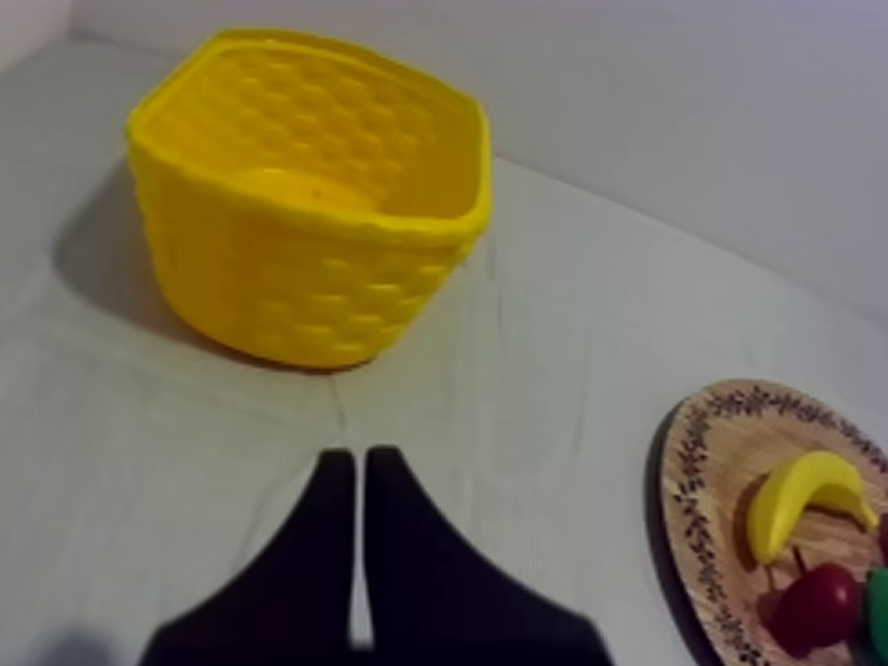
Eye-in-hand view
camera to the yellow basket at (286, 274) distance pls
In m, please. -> roughly 0.33 m
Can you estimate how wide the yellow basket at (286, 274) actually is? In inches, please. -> roughly 7 in
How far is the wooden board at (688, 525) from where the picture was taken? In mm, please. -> roughly 362 mm
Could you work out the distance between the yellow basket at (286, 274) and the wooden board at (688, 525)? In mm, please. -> roughly 267 mm
